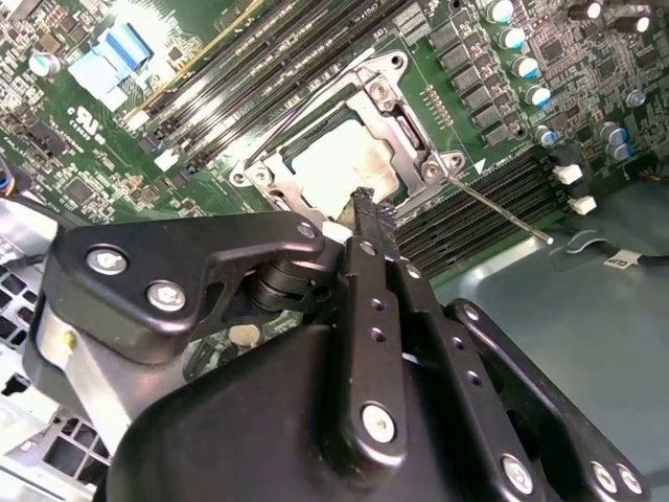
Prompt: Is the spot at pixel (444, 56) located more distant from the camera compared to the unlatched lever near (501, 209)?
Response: no

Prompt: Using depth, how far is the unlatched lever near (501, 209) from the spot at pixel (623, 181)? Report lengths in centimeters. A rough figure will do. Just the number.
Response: 6

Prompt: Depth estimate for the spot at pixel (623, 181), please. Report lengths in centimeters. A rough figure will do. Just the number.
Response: 21

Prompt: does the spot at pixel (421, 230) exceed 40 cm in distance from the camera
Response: no

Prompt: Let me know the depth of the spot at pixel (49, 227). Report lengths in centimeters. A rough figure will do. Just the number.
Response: 24

